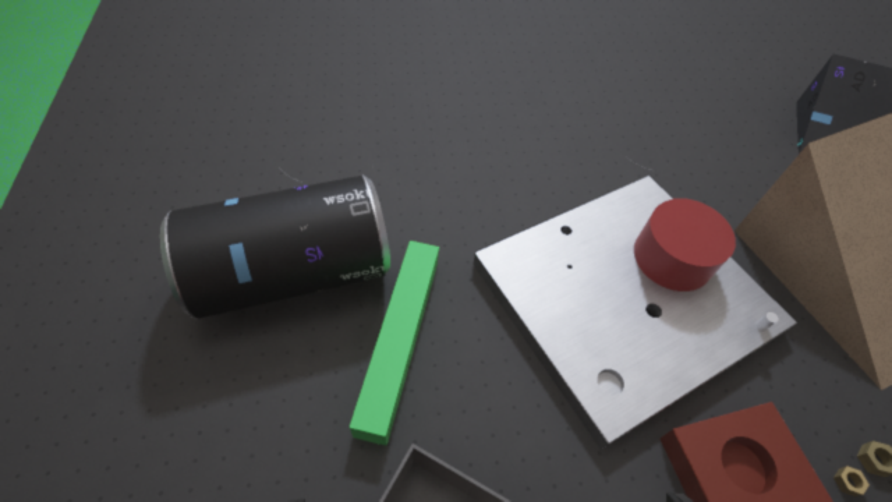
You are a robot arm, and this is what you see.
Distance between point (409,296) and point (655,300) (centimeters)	16.0
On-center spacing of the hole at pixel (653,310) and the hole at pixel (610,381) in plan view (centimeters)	6.0
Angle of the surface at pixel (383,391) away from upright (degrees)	90
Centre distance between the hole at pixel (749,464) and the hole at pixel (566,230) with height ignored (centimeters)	17.4
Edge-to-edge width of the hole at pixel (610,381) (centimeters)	1.6
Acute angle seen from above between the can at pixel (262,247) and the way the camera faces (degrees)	68
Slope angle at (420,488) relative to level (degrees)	0
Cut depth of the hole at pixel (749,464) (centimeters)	1.1
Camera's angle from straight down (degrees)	35
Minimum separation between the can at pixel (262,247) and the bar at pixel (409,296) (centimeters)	0.7
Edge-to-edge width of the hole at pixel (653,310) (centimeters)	1.1
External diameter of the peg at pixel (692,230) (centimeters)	5.4
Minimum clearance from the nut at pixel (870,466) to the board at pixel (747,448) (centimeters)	4.5
